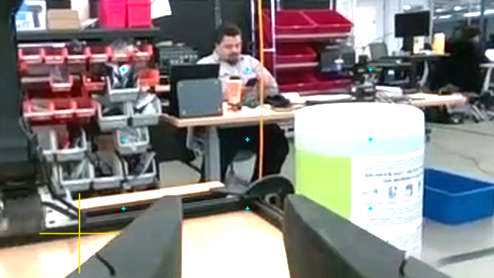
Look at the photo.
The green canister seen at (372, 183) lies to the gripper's right.
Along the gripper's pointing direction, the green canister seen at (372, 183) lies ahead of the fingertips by 23.9 cm.
